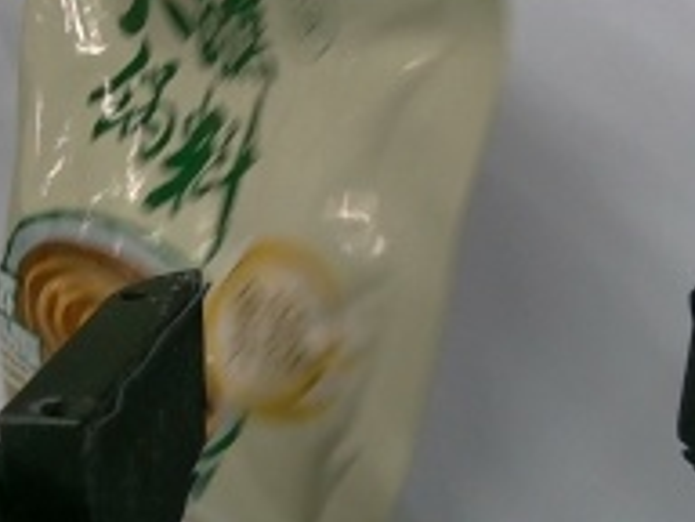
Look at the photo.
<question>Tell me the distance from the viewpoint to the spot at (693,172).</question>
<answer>The depth is 22.4 cm.</answer>
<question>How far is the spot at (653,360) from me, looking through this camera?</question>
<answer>Roughly 18.8 cm.</answer>
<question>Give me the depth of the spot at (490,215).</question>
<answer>22.5 cm or so.</answer>
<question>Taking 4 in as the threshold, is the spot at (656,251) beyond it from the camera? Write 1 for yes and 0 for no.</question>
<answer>1</answer>
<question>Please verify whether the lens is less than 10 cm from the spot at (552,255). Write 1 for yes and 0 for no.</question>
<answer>0</answer>
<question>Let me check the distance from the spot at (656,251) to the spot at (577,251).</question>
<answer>Approximately 2.1 cm.</answer>
